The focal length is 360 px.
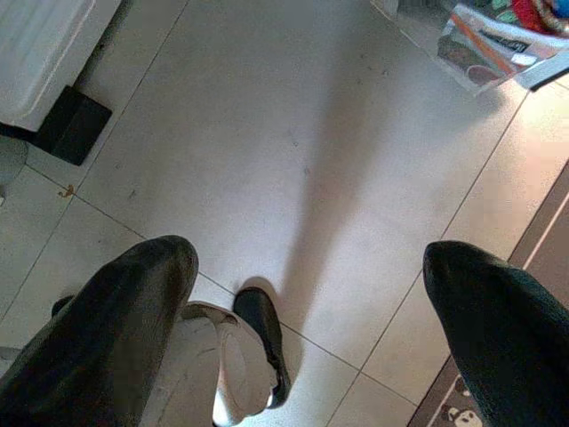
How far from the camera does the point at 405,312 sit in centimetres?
60.2

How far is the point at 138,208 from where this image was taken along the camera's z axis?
636 mm

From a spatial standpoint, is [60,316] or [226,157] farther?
[226,157]

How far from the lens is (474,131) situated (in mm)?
592

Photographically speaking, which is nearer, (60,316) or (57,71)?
(60,316)

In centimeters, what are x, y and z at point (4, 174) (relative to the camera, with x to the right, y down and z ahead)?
(-48.6, -6.0, 62.1)

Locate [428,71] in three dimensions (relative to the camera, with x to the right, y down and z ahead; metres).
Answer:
(0.239, -0.227, 0.589)

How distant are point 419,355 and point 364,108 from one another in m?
0.423

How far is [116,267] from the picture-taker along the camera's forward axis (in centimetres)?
7.2

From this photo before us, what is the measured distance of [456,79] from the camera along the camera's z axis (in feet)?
1.915

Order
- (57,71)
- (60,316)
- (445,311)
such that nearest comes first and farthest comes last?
(60,316), (445,311), (57,71)

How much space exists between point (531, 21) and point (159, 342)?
440 mm

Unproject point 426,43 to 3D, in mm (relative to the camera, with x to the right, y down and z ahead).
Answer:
(220, -257, 552)

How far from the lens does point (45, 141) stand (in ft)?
1.920

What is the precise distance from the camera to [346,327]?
0.610m

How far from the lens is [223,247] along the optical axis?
0.627m

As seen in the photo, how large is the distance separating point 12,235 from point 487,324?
0.784 m

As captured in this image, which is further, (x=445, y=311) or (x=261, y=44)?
(x=261, y=44)

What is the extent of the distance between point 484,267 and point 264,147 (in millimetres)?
550

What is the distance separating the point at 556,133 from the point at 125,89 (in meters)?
0.723

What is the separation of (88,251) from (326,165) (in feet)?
1.467

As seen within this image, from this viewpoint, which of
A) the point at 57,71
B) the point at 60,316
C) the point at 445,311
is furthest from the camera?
the point at 57,71

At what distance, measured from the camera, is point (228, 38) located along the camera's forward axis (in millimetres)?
610
